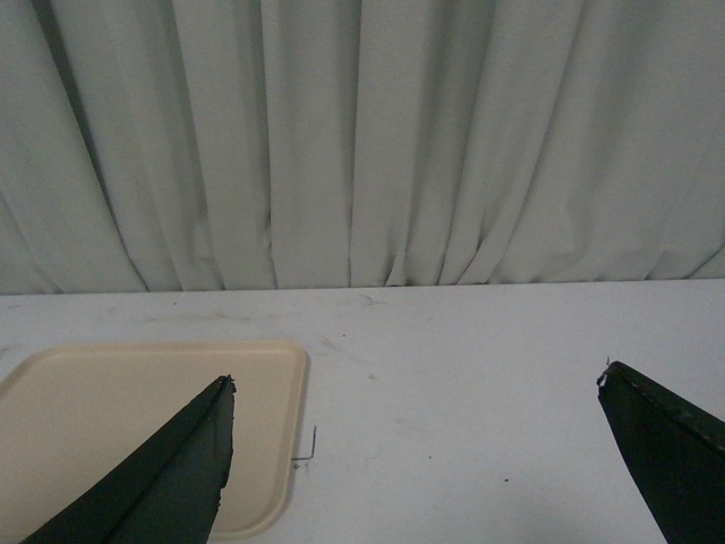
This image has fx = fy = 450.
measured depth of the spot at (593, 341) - 53.6 centimetres
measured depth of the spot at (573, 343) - 53.2 centimetres
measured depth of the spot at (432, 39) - 43.5 centimetres
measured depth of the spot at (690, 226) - 58.3 centimetres
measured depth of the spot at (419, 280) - 63.4 centimetres
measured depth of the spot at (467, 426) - 42.7 centimetres
